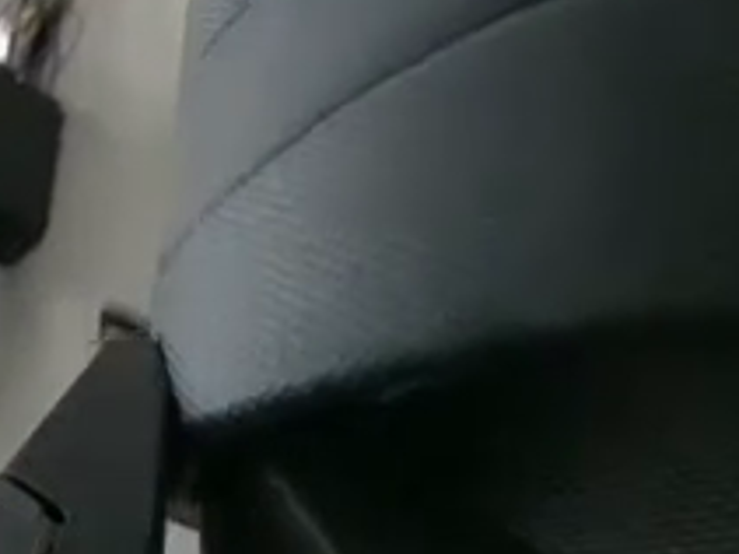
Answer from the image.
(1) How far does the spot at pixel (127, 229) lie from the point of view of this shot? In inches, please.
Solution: 128.0
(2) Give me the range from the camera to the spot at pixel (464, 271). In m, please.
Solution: 0.078
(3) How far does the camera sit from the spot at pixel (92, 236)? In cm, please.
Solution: 338.5
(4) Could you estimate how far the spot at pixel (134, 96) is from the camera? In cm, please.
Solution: 358.4
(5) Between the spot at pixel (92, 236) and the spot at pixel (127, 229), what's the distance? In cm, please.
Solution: 19.4
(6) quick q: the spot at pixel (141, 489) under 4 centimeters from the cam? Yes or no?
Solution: no
